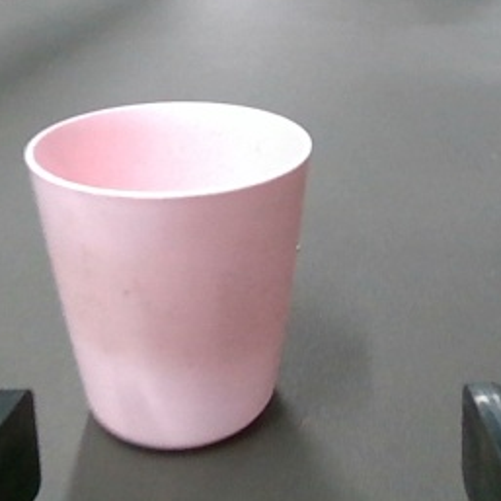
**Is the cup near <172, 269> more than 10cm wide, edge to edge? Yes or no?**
No

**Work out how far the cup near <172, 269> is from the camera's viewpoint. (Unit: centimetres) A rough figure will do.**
Its depth is about 18cm.

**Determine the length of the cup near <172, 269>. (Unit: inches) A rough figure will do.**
Around 4in, longest side.

